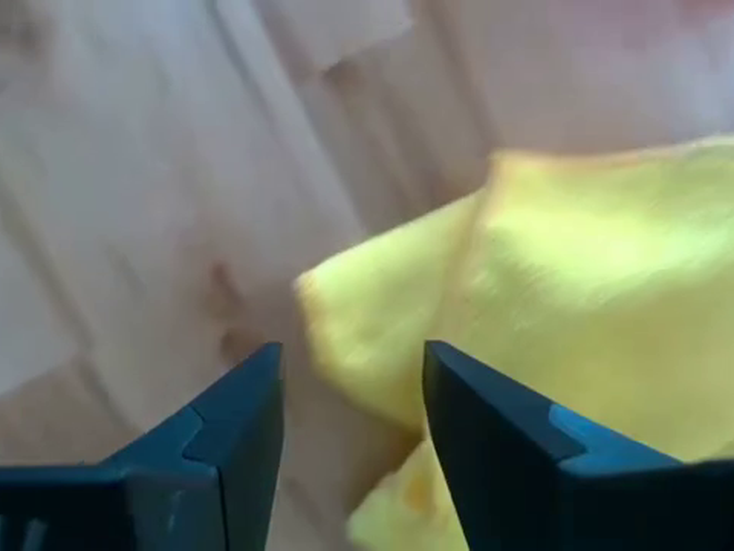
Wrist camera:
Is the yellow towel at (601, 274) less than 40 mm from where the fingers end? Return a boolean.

false

